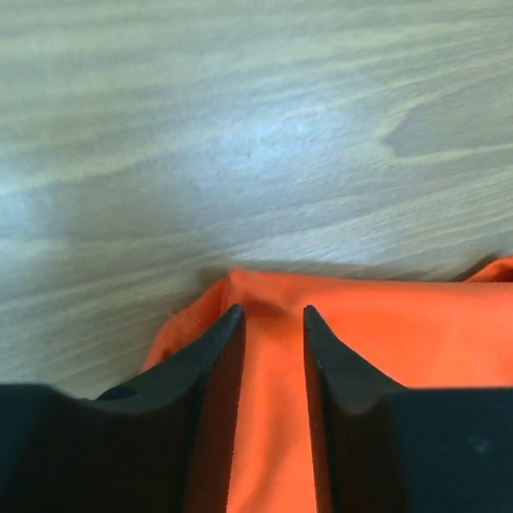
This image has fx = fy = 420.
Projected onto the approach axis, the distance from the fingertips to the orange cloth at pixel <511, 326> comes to 0.025 m.
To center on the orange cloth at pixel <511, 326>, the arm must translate right.
